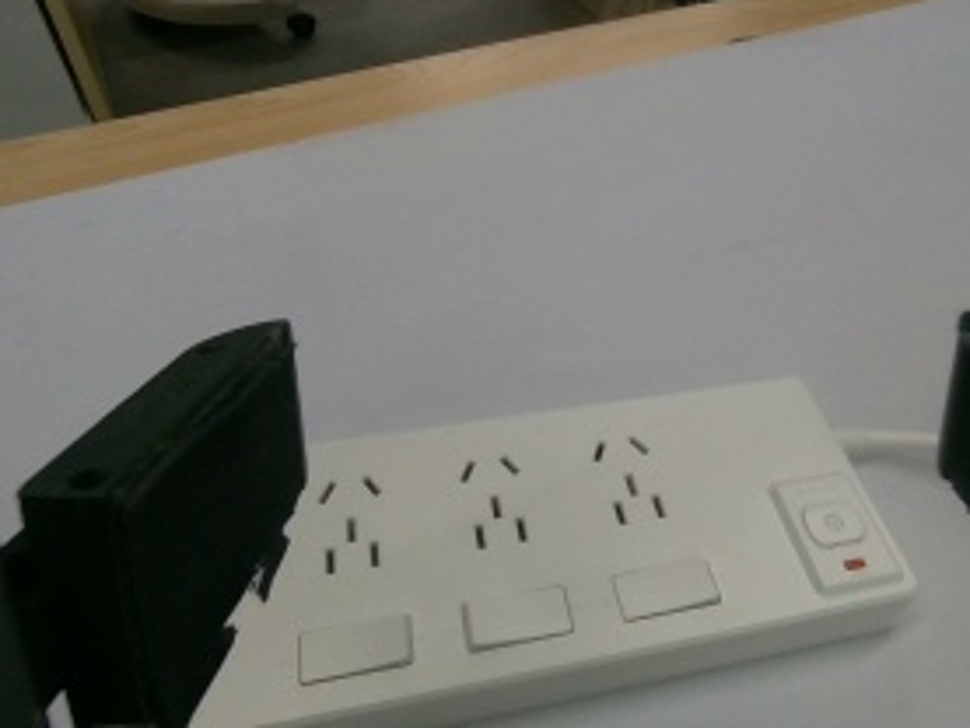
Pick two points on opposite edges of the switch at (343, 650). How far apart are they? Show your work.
Actual span ≈ 2.9 cm
Edge pixels: (300, 659), (410, 638)
Span in pixels = √((410 − 300)² + (659 − 638)²) = 112 px
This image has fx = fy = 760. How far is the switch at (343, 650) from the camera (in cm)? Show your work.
Depth = focal length × actual span / span in pixels = 760 × 2.9 / 112 = 19.7 cm
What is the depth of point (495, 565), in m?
0.22
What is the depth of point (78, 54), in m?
1.26
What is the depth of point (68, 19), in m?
1.22
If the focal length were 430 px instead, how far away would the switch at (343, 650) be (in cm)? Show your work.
Depth = focal length × actual span / span in pixels = 430 × 2.9 / 112 = 11.1 cm
